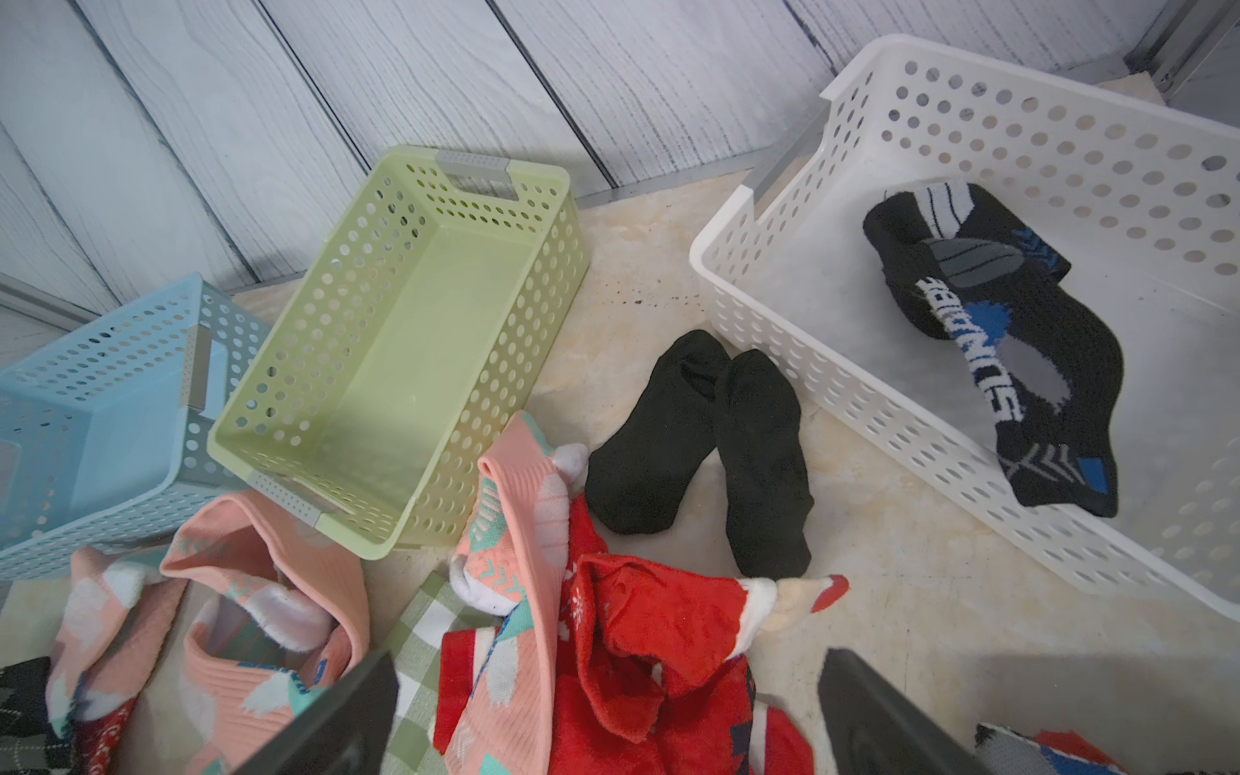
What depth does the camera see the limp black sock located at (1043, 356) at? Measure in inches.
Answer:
8.0 in
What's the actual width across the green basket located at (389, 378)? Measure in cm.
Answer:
29.2 cm
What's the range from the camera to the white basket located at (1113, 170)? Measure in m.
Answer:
0.257 m
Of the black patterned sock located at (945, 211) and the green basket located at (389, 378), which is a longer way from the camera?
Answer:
The green basket
